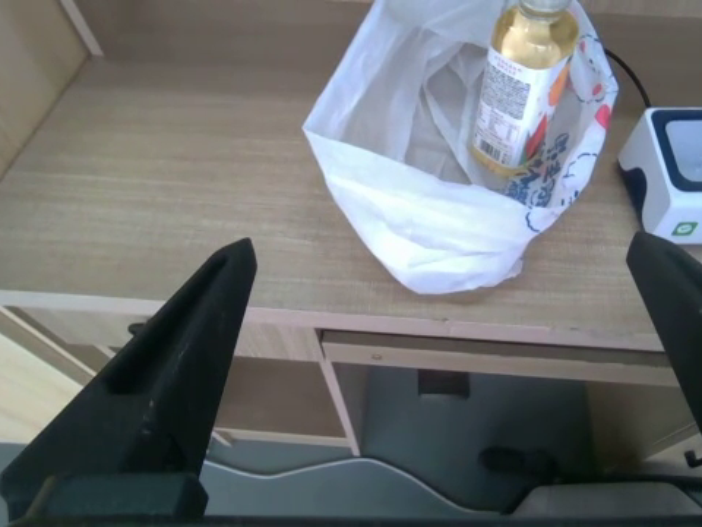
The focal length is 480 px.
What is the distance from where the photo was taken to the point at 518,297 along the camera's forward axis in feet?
1.239

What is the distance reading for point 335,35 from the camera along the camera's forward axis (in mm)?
601

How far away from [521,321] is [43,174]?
0.462 m

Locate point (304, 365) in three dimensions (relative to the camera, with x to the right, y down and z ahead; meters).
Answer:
(-0.088, 0.202, 0.960)

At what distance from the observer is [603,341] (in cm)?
36.9

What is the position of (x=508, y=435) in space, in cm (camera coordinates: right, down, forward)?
(32.8, 35.9, 97.0)

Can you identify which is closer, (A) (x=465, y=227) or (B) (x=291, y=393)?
(A) (x=465, y=227)

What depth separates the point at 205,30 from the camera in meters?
0.619

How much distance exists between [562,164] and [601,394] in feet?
2.331

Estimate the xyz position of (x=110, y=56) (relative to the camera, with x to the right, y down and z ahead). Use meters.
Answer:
(-0.280, -0.242, 0.592)

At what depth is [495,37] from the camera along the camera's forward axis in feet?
1.208

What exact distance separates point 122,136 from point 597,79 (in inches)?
18.13

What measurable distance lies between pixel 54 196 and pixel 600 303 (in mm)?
493

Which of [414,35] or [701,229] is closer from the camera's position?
[701,229]

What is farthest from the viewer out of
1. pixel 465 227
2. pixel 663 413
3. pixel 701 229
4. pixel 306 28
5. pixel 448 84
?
pixel 663 413

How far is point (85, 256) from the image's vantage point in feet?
1.409

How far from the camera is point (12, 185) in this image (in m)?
0.483

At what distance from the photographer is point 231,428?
90.9 centimetres

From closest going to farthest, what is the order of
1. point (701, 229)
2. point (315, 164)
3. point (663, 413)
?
point (701, 229), point (315, 164), point (663, 413)

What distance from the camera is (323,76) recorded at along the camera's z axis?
21.77 inches

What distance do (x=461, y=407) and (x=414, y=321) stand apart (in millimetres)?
712

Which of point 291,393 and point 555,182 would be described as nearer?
point 555,182

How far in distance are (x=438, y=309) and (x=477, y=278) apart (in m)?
0.040
